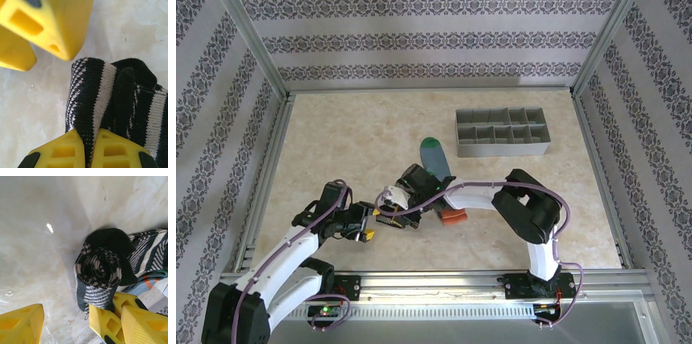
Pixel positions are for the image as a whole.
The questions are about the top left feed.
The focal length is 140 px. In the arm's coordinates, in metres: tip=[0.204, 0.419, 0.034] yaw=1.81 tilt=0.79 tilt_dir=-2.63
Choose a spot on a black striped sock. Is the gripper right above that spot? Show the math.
Black striped sock: pixel (88, 94)
Going straight down, the gripper lands at: (93, 135)
Gap right in the picture: about 0.006 m (measured parallel to the ground, though from here the point appears left of the landing spot)
Gap up in the picture: about 0.026 m
Picture right, in the arm's axes = (cos(yaw), sin(yaw)) = (cos(1.81), sin(1.81)) = (-0.237, 0.972)
Picture up, in the arm's axes = (-sin(yaw), cos(yaw)) = (-0.972, -0.237)
Move = gap right * picture right + gap up * picture up = 0.006 * (-0.237, 0.972) + 0.026 * (-0.972, -0.237) = (-0.027, 0.000) m
New position = tip + move = (0.204, 0.419) + (-0.027, 0.000) = (0.177, 0.419) m
Distance to move = sqrt((-0.027)^2 + 0.000^2) = 0.027 m
Lined up (within 0.02 m)? 0.027 >= 0.02, so no
